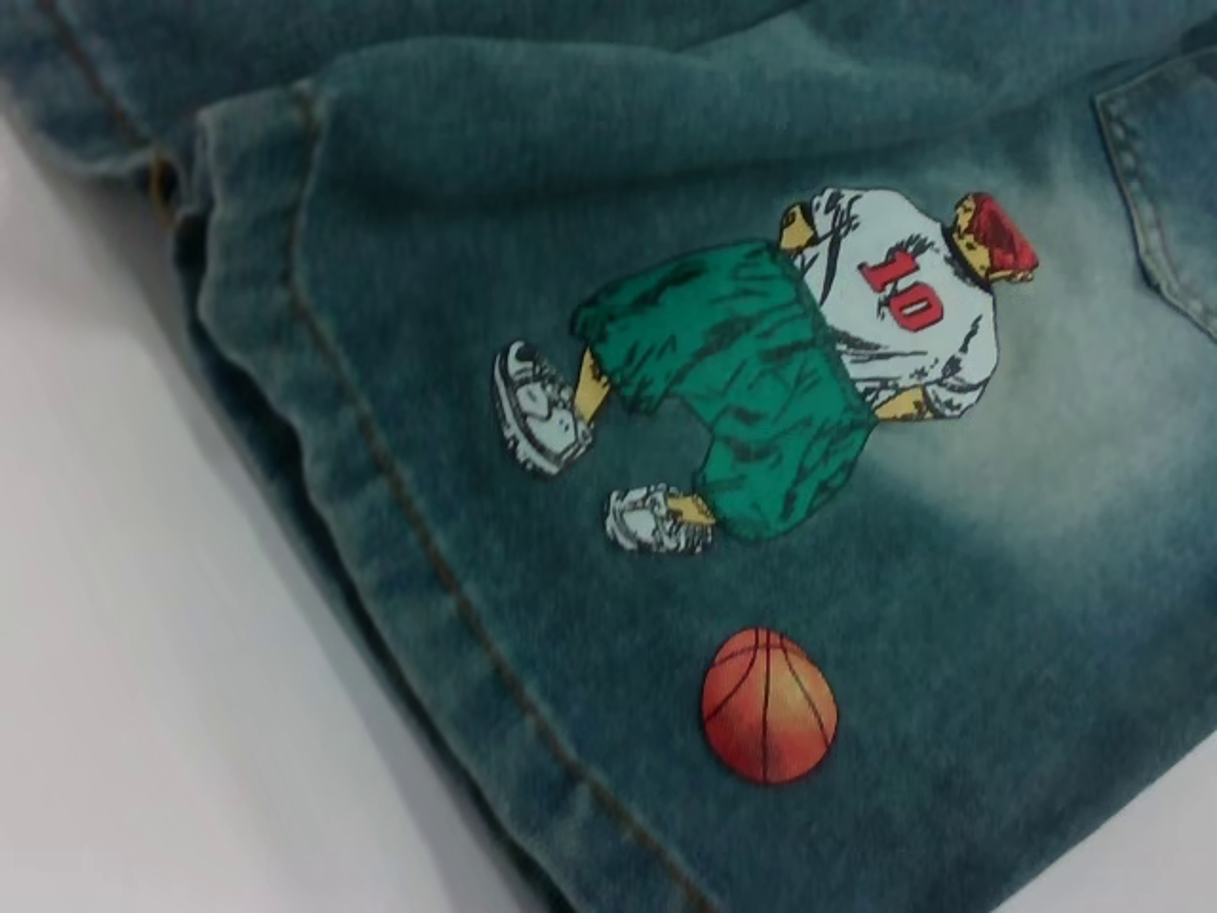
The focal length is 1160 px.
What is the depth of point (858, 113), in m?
0.254
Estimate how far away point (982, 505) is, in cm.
25.0
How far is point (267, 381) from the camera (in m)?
0.179
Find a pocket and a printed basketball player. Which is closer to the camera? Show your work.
Pocket: at (1160, 118), depth: about 34.8 cm
Printed basketball player: at (843, 328), depth: about 24.6 cm
Comparison: 24.6 < 34.8
Closer to the camera: printed basketball player
